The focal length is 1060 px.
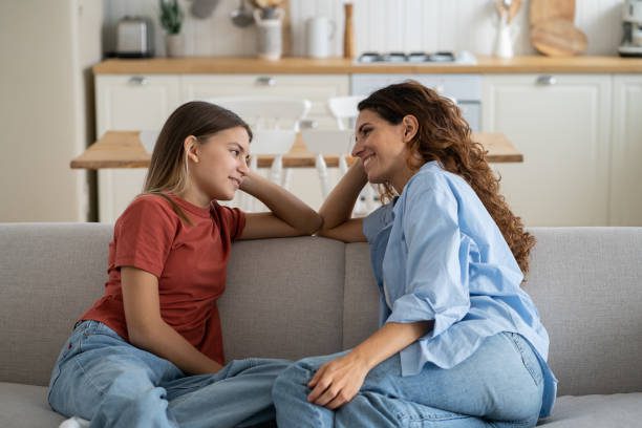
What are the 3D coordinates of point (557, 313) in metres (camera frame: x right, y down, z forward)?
(0.53, 0.22, 2.35)

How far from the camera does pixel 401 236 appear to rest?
6.93 ft

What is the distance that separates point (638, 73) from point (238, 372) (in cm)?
340

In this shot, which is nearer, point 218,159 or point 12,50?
point 218,159

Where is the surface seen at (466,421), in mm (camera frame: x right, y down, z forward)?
(268, 383, 1949)

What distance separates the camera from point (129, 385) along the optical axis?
1.97 meters

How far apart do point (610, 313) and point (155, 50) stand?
12.3 ft

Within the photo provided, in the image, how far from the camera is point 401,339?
192 cm

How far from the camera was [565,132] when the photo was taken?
5.05 m

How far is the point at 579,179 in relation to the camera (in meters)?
5.10

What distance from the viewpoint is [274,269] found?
244 cm

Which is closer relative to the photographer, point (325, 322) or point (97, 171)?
point (325, 322)

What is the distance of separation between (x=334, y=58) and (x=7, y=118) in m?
1.66

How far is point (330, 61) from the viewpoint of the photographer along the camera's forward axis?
5.21 metres

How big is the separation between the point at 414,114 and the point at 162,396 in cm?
77

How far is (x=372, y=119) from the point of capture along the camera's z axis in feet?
7.34

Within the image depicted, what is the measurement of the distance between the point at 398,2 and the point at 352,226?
128 inches

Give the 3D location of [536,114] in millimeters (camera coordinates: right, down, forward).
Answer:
(1024, -471, 5012)

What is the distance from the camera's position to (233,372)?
211 centimetres

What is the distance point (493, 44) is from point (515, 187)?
2.69ft

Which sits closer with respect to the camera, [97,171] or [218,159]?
[218,159]
